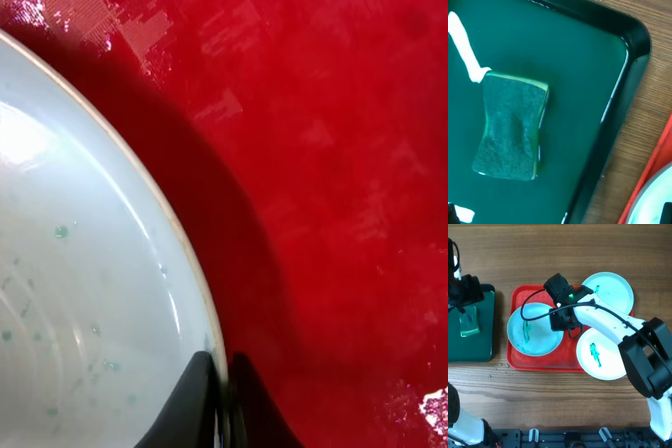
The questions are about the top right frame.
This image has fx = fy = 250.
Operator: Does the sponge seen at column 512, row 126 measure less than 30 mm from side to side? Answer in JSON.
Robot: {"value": false}
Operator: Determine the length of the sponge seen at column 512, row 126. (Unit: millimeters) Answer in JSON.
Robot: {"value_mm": 89}
